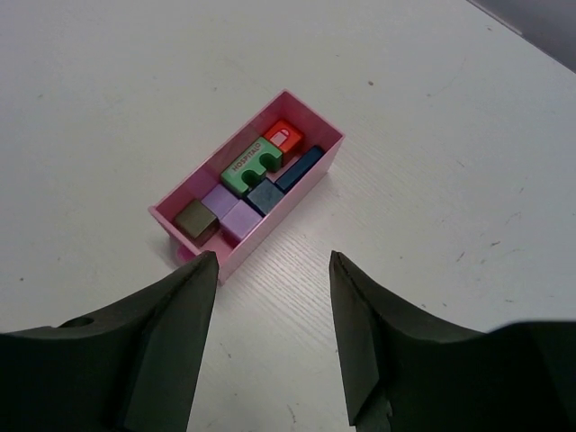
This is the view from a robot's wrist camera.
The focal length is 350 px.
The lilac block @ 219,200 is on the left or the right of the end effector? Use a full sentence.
Relative to the gripper, the lilac block @ 219,200 is on the left.

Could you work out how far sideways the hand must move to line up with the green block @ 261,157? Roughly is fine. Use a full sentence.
In the left-right direction, the green block @ 261,157 is displaced from the claw by 2 centimeters left.

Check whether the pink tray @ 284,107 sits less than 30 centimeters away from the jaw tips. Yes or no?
yes

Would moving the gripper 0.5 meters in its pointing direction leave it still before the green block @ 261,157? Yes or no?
no

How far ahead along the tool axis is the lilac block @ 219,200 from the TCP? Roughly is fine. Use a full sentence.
The remaining forward travel before the fingers are even with the lilac block @ 219,200 is 15 centimeters.

